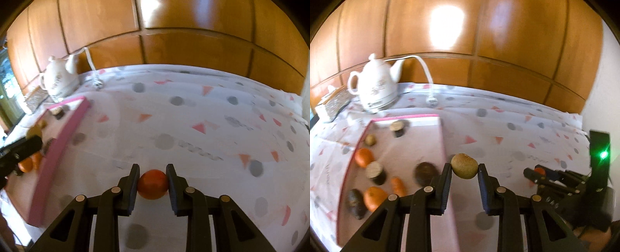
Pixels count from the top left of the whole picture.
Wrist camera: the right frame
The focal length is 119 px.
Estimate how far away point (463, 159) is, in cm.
11.5
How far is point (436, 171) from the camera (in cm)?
17.2
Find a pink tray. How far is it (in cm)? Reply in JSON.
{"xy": [426, 142], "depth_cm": 24.3}
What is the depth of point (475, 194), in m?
0.175
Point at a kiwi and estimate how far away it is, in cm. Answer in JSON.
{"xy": [464, 166], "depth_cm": 11.1}
